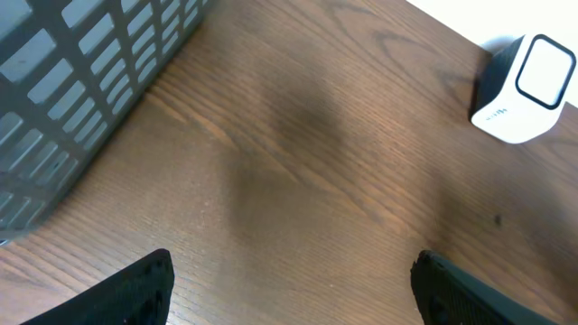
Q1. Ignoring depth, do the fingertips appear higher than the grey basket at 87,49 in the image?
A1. no

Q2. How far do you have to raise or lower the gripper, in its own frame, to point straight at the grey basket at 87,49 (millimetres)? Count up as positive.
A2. 58

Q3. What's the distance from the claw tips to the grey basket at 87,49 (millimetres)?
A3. 164

